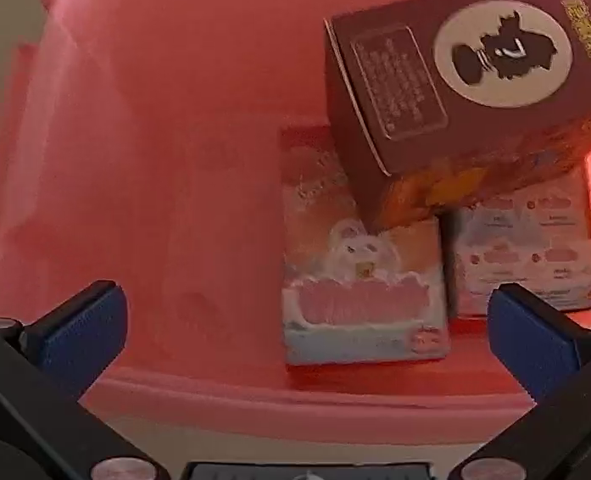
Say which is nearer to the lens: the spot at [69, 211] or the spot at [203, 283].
the spot at [69, 211]
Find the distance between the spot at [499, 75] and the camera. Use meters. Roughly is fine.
about 0.20 m
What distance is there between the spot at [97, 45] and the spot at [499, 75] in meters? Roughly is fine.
about 0.17 m
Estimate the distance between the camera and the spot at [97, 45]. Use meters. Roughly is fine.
about 0.26 m
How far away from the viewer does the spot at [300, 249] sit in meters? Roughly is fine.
about 0.28 m
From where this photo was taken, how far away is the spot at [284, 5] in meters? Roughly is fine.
about 0.26 m
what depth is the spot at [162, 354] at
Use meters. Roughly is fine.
about 0.33 m
